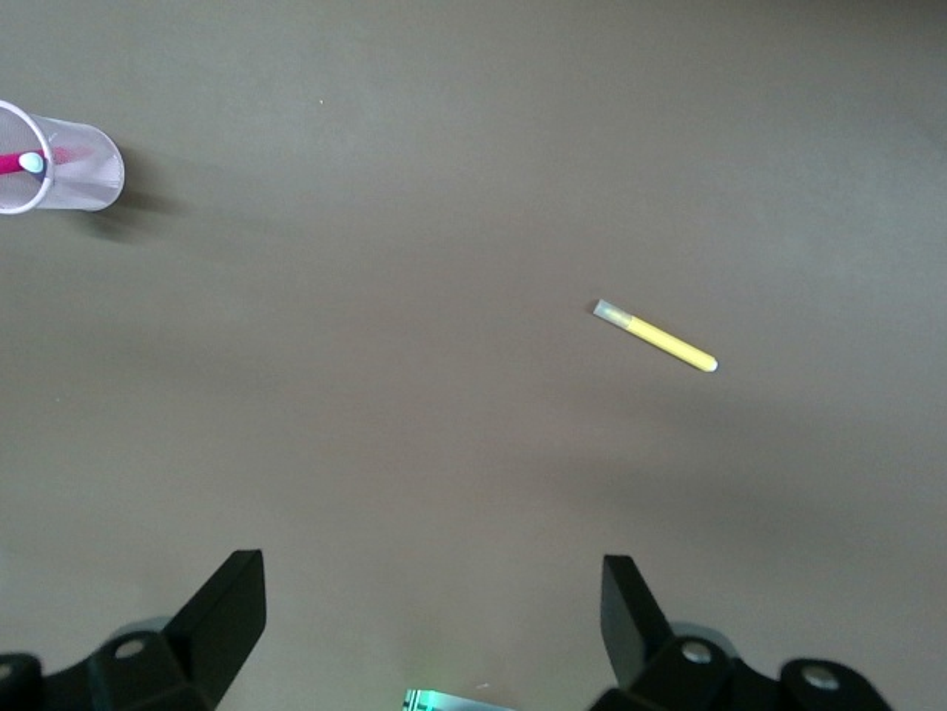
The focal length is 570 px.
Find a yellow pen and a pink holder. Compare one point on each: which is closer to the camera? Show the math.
Yellow pen: pixel (654, 335), depth ~ 55.6 cm
Pink holder: pixel (67, 165), depth ~ 48.1 cm
Comparison: 48.1 < 55.6
Closer to the camera: pink holder
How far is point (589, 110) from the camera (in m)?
0.52
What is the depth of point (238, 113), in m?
0.54
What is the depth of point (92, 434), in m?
0.63
